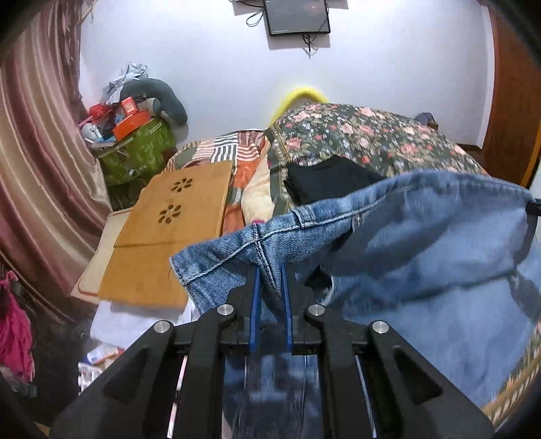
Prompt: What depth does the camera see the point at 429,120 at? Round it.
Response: Close to 117 cm.

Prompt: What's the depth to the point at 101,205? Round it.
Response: About 105 cm.

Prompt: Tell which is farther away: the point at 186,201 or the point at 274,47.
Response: The farther one is the point at 274,47.

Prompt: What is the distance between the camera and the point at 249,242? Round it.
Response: Around 12 cm.

